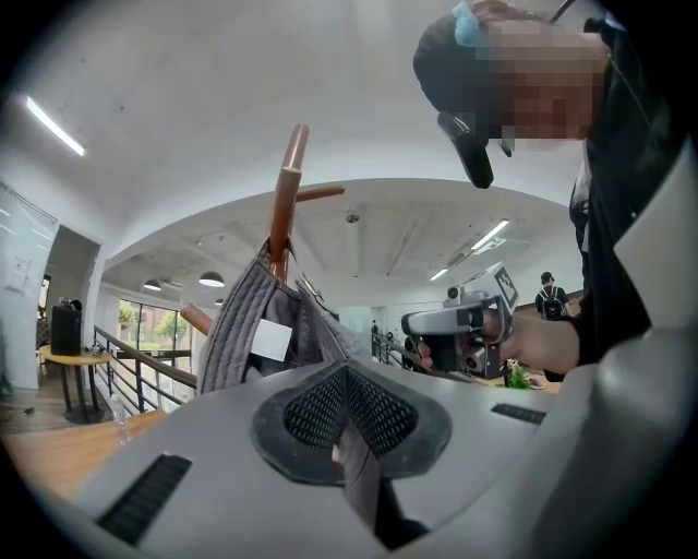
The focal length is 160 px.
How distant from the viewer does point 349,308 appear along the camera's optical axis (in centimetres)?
648.5

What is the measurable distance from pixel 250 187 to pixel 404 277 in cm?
610.9

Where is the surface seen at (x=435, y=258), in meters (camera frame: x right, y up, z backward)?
(2.787, 0.678, -4.822)

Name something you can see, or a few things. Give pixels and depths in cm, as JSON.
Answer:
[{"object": "grey bag", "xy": [260, 342], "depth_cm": 11.8}]

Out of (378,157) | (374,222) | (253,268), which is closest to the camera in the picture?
(253,268)

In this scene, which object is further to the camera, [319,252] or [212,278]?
[319,252]

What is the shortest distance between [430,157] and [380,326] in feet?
19.602

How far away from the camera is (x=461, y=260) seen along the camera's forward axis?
11.859 feet

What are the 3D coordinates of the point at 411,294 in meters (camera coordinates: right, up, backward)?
(2.503, -0.570, -6.161)

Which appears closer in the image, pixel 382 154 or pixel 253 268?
pixel 253 268

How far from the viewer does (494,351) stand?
0.491 ft

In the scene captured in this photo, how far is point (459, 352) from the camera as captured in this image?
0.584ft

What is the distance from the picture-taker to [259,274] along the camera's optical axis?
13.3 centimetres

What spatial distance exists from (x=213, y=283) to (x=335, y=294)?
14.011 ft

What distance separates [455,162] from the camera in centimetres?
90.1

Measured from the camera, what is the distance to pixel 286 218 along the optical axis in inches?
5.35

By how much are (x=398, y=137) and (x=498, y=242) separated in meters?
3.260

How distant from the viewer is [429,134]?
0.963 metres
